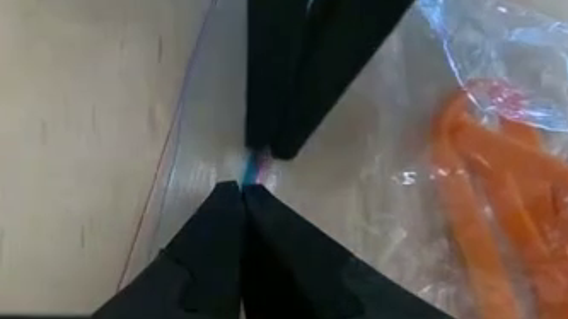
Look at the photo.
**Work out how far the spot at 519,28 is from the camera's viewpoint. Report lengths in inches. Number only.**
5.4

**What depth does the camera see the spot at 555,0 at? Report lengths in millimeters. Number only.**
140

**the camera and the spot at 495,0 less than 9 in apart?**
yes

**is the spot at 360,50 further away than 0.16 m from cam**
no

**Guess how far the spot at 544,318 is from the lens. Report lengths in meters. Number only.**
0.117

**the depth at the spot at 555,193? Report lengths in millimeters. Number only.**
125

